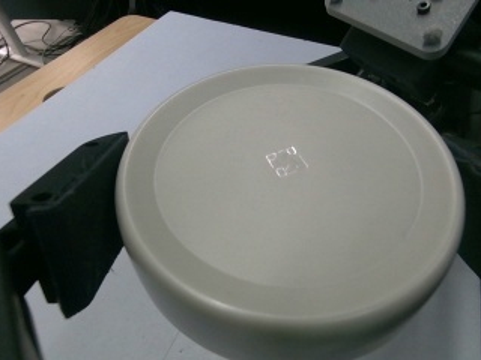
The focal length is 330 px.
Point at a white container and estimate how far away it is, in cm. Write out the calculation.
Pixel: (289, 195)
Edges: (117, 212), (462, 212)
Span in the image = 462 - 117 = 345 px
Real span ≈ 7.5 cm
Depth = focal length · real span / span in the image = 330 · 7.5 / 345 = 7.2 cm
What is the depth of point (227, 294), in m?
0.060
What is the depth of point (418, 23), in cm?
12.4
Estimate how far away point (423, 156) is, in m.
0.080
